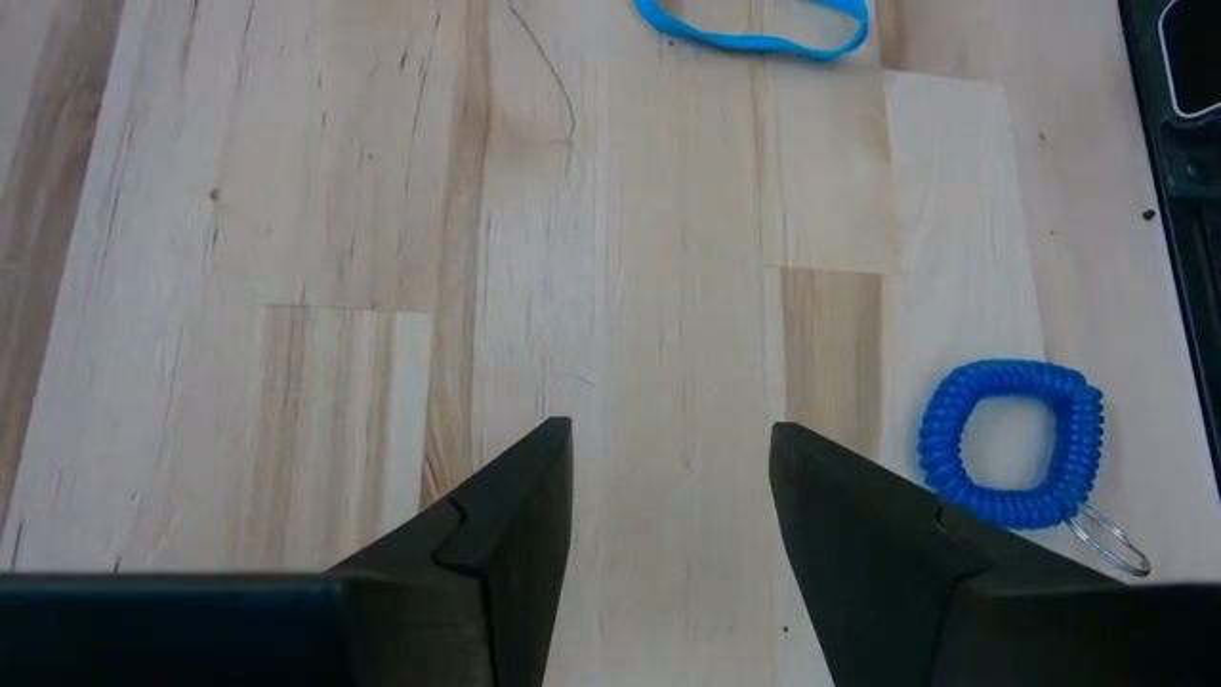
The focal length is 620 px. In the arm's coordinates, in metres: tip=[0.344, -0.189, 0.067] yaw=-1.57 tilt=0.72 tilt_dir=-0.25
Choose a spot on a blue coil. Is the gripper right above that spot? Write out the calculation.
Blue coil: at (1019, 508)
Where the gripper would land: (614, 489)
Gap right in the picture ≈ 0.106 m
Gap up in the picture ≈ -0.004 m
Picture right, in the arm's axes = (cos(yaw), sin(yaw)) = (cos(-1.57), sin(-1.57)) = (0.001, -1.000)
Picture up, in the arm's axes = (-sin(yaw), cos(yaw)) = (1.000, 0.001)
Move = gap right × picture right + gap up × picture up = 0.106 × (0.001, -1.000) + (-0.004) × (1.000, 0.001) = (-0.004, -0.106) m
Target = tip + move = (0.344, -0.189) + (-0.004, -0.106) = (0.340, -0.295) m
Distance to move = √((-0.004)² + (-0.106)²) = 0.106 m
Lined up (within 0.02 m)? 0.106 ≥ 0.02, so no
